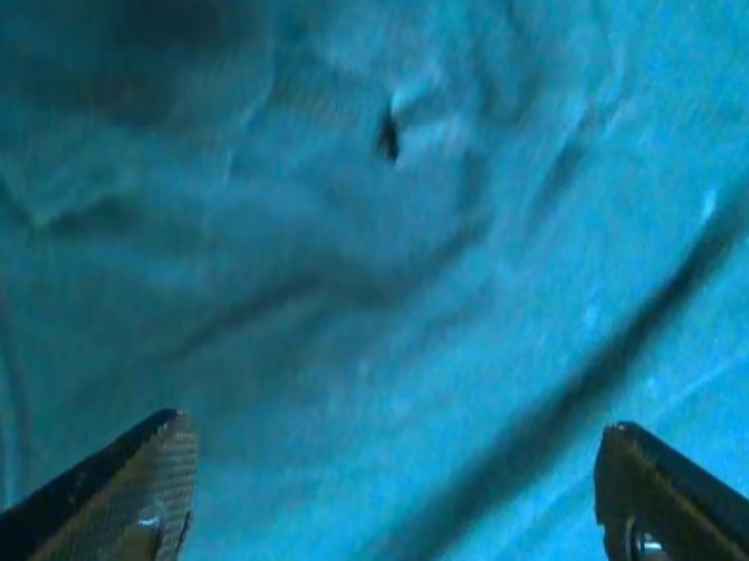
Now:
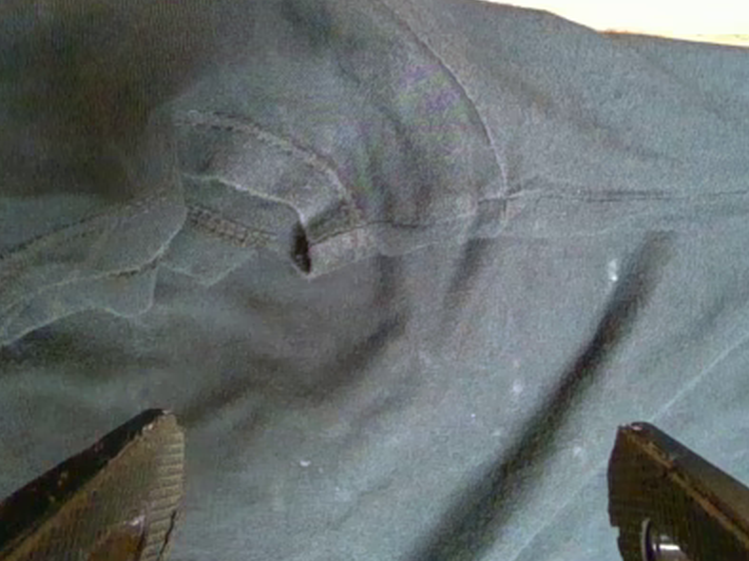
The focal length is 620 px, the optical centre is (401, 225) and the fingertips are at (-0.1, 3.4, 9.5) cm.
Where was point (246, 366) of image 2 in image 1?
[315, 258]
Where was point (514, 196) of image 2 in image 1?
[624, 101]
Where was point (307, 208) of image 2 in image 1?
[399, 92]
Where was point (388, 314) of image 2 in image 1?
[470, 220]
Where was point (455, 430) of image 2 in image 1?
[521, 351]
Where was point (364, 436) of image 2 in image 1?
[427, 347]
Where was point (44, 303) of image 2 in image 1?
[117, 167]
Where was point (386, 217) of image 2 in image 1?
[482, 111]
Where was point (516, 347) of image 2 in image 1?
[598, 270]
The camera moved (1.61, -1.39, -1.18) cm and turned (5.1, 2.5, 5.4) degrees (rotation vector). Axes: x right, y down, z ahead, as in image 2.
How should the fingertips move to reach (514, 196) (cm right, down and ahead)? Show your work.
Match in image 1: (624, 101)
Lens distortion: small
With the camera's turn undone = (624, 101) rotated by (-5.1, -2.5, -5.4) degrees = (581, 140)
Disparity in x = 581 - 514 = 67 px
Pixels from centre = 581 - 401 = 180 px
Depth = (focal length × move right - pixels from centre × move ahead) / disparity = (620 × 1.61 - 180 × (-1.18)) / 67 = (998.2 - (-212.4)) / 67 = 1210.6 / 67 = 18.1 cm
Right of the camera = (x - centre x) × depth / focal length = (514 - 401) × 18.1 / 620 = 3.3 cm
Down from the camera = (y - centre y) × depth / focal length = (196 - 225) × 18.1 / 620 = -0.8 cm
Offset = (right, down, depth) - fingertips = (3.3, -0.8, 18.1) - (-0.1, 3.4, 9.5) = (3.4, -4.2, 8.6) cm
If I closed now, would that point be between the fingertips? no
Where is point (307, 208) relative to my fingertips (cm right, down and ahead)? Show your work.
Match in image 1: (399, 92)
Lens distortion: small
With the camera's turn undone = (399, 92) rotated by (-5.1, -2.5, -5.4) degrees = (362, 151)
Disparity in y = 151 - 208 = -57 px
Pixels from centre = 151 - 225 = -74 px
Depth = (focal length × move down - pixels from centre × move ahead) / disparity = (620 × (-1.39) - (-74) × (-1.18)) / (-57) = (-861.8 - 87.32) / (-57) = -949.12 / (-57) = 16.7 cm
Right of the camera = (x - centre x) × depth / focal length = (307 - 401) × 16.7 / 620 = -2.5 cm
Down from the camera = (y - centre y) × depth / focal length = (208 - 225) × 16.7 / 620 = -0.5 cm
Offset = (right, down, depth) - fingertips = (-2.5, -0.5, 16.7) - (-0.1, 3.4, 9.5) = (-2.4, -3.9, 7.2) cm
If I closed now, would that point be between the fingertips? no
